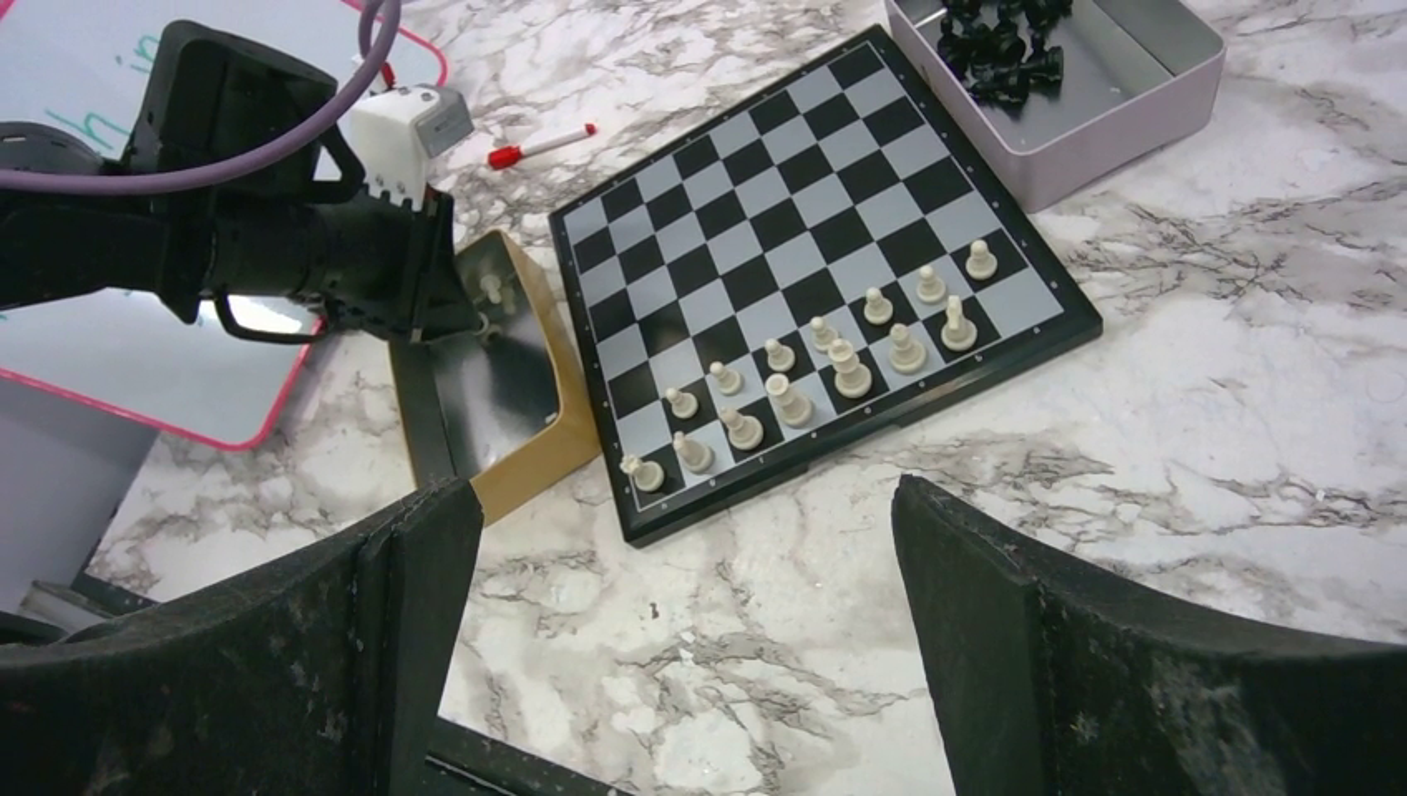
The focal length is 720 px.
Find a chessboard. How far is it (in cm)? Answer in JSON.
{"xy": [808, 214], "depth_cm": 45.8}
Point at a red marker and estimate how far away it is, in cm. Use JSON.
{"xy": [505, 156], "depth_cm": 62.9}
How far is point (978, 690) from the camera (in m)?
0.104
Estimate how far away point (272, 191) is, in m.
0.351
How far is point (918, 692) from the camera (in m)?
0.338
